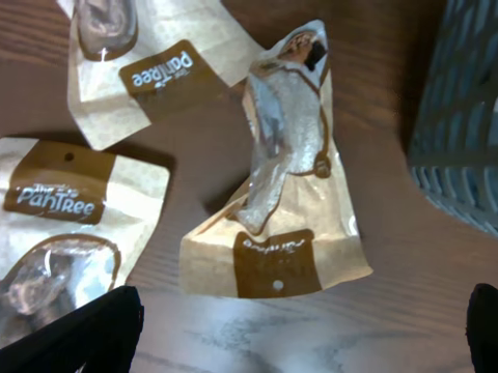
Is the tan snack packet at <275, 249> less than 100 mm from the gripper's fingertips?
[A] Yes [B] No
[B]
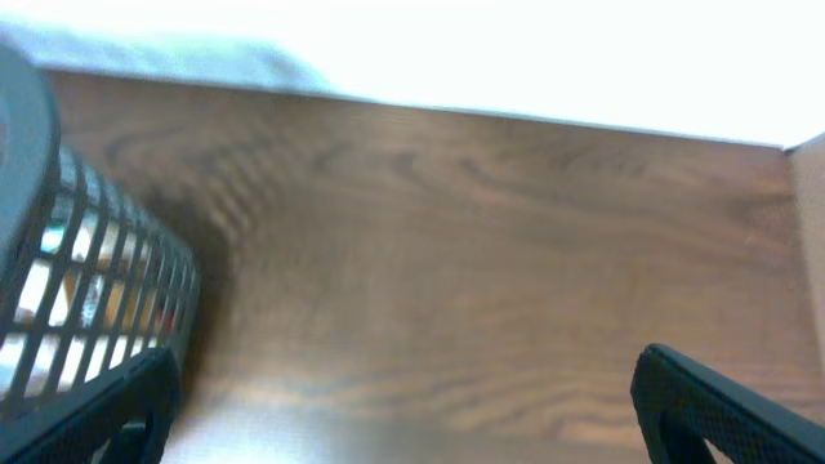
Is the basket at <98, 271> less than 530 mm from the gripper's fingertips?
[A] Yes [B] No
[A]
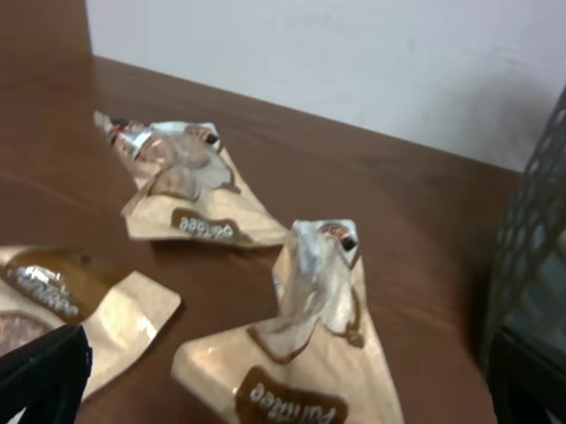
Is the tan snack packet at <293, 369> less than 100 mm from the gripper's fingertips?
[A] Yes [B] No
[B]
